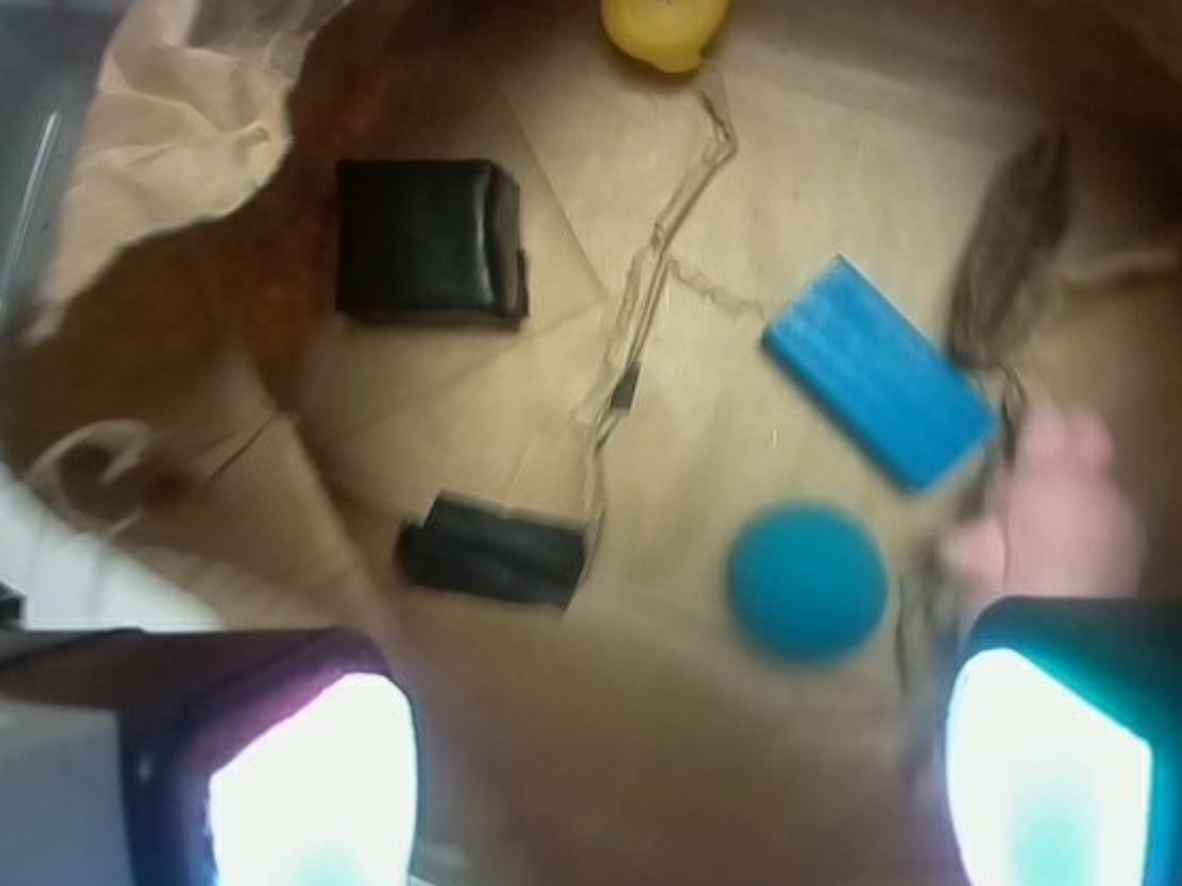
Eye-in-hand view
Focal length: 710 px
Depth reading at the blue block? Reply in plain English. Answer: The blue block sits about 188 mm away.
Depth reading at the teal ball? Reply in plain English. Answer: The teal ball sits about 185 mm away.
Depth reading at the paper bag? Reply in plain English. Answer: The paper bag sits about 111 mm away.
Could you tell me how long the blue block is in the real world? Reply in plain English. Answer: 62 mm, roughly.
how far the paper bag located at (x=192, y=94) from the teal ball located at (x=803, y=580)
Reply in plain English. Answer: Somewhere around 168 mm.
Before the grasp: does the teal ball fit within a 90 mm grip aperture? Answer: Yes
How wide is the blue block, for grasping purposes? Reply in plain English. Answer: Close to 32 mm.
